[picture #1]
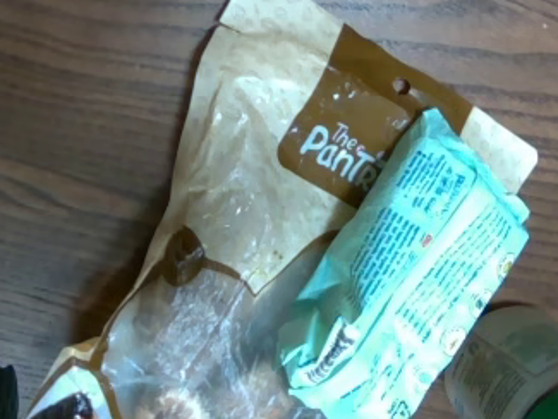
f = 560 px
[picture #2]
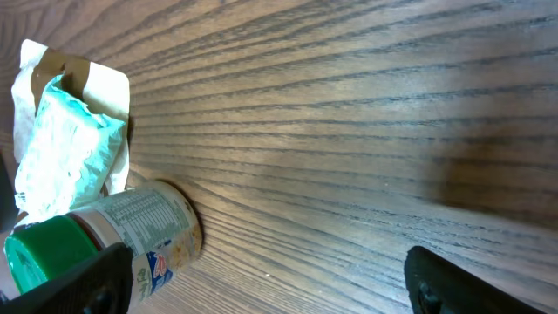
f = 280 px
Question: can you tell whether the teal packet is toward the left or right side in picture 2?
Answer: Left.

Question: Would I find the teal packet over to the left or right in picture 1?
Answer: Right.

